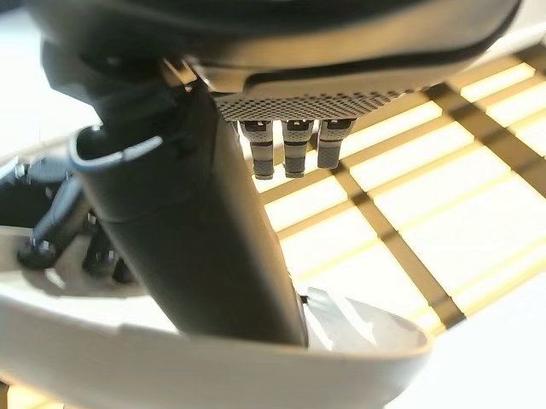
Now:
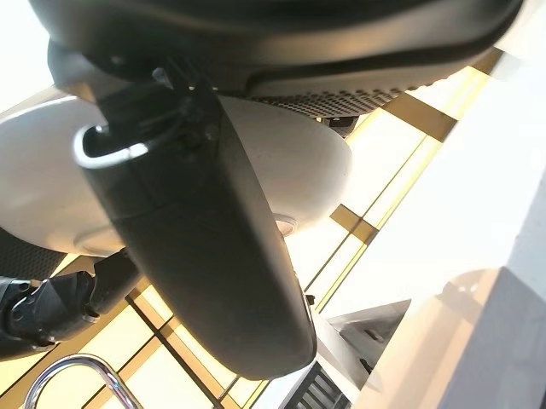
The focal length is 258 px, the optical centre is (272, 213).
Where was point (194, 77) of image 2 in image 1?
on the gripper
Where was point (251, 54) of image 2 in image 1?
on the gripper
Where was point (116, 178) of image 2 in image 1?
on the gripper
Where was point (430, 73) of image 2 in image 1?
on the gripper
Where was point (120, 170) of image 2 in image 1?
on the gripper
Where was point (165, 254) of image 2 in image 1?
on the gripper
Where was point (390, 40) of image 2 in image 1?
on the gripper
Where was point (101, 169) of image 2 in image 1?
on the gripper
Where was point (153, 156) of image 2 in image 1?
on the gripper
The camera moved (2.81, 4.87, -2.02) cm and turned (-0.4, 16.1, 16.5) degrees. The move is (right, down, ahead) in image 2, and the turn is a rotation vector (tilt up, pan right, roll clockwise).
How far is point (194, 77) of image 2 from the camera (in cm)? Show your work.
Match in image 1: it moves with the camera, so can't triangulate
Depth ≈ 5.4 cm
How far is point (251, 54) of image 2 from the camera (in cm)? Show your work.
Match in image 1: it moves with the camera, so can't triangulate
Depth ≈ 5.4 cm
